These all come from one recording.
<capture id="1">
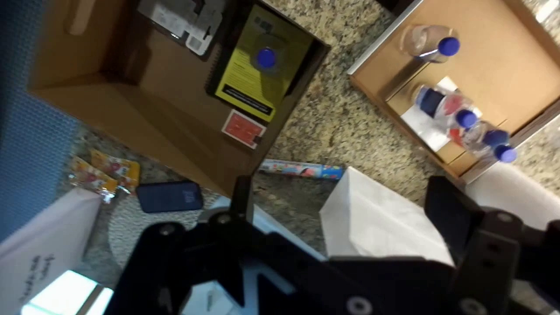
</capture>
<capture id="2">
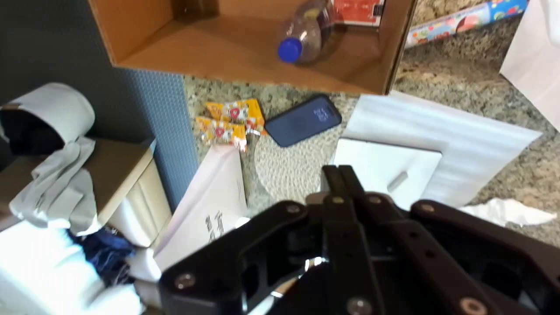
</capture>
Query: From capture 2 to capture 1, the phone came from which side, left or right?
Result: right
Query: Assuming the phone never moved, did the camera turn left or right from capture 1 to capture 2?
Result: left
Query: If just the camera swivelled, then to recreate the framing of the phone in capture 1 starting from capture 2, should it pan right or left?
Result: right
